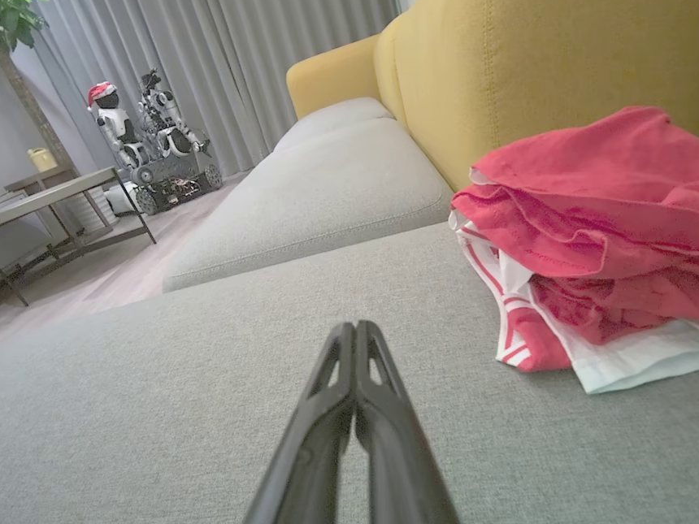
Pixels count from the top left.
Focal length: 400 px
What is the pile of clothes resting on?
The pile of clothes is resting on the grey sofa seat.

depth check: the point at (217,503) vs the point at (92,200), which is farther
The point at (92,200)

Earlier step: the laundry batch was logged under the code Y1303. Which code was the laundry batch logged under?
Y1303

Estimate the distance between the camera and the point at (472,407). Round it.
21 centimeters

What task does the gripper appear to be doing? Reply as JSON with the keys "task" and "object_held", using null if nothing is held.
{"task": "possibly picking up or tidying clothes", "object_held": null}

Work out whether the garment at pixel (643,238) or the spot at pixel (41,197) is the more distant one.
The spot at pixel (41,197)

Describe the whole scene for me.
A closed, empty gripper points across a sofa with grey seats and yellow upholstery behind them. A heap of red and white fabric lies on the right side of the seat. In the background are grey curtains, a table with a dark frame, a plant, and black and white robots, one wearing a red and white hat.

